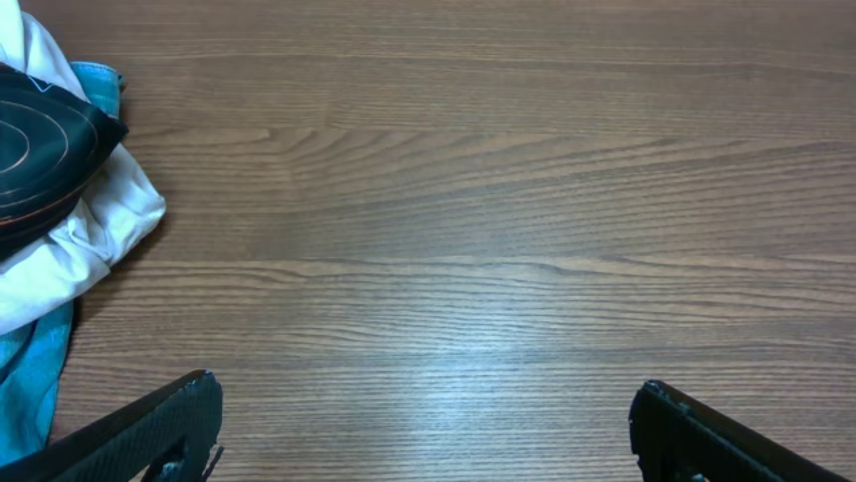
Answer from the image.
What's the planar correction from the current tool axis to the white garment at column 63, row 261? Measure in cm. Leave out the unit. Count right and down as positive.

[-21.3, 4.9]

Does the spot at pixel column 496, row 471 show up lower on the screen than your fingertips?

yes

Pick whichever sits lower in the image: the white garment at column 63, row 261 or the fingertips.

the fingertips

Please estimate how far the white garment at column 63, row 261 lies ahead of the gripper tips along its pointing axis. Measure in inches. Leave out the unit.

5.9

